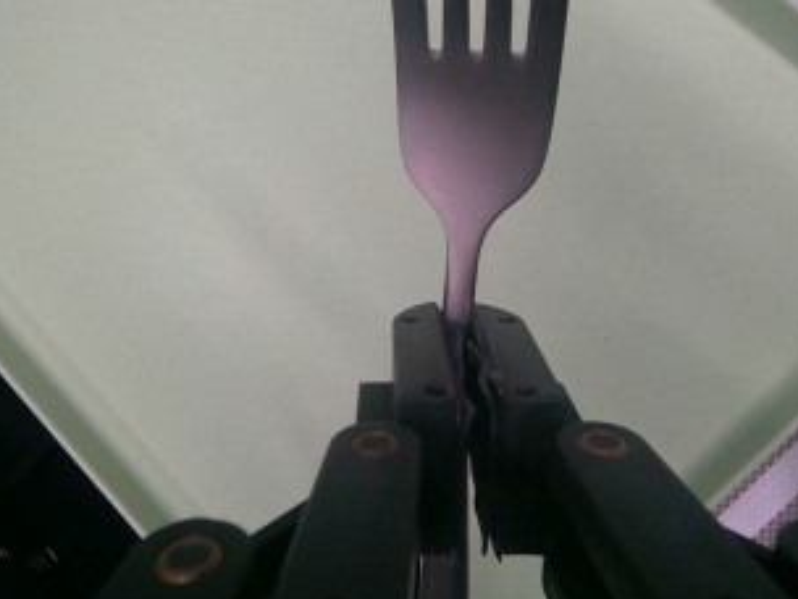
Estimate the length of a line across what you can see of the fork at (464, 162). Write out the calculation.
Real span ≈ 2.3 cm
Opposite edges: (405, 162), (542, 162)
Span in pixels = 542 − 405 = 137 px
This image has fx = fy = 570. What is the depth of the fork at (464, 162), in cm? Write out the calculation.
Distance = focal length × real span ÷ span in pixels = 570 × 2.3 ÷ 137 = 9.6 cm
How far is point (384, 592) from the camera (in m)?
0.049
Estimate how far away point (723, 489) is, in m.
0.169
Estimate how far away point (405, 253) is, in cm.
19.8
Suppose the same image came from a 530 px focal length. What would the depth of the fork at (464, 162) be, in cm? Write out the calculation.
Distance = focal length × real span ÷ span in pixels = 530 × 2.3 ÷ 137 = 8.9 cm
